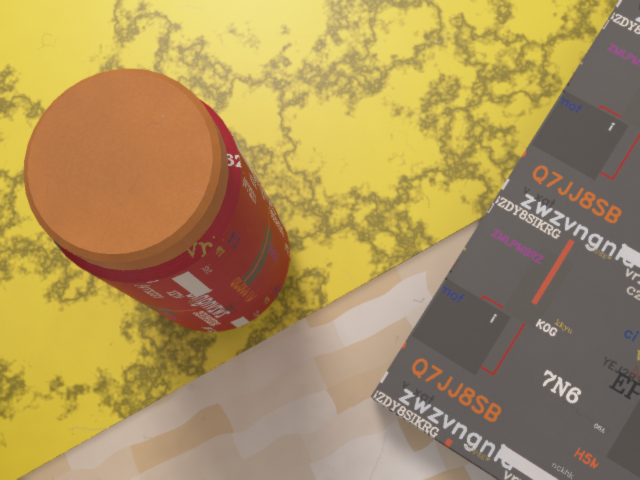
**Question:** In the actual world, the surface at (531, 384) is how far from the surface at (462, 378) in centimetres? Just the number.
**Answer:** 2.5

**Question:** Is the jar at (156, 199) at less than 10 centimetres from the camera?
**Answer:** no

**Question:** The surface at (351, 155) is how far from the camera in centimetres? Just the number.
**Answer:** 42.2

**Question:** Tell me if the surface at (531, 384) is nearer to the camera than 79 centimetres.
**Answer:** yes

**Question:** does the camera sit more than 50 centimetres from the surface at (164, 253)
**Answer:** no

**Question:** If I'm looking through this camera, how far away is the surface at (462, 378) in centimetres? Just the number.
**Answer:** 37.7

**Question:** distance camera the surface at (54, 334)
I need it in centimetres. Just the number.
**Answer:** 41.8

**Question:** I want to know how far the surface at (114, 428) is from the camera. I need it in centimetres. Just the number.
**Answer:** 40.9

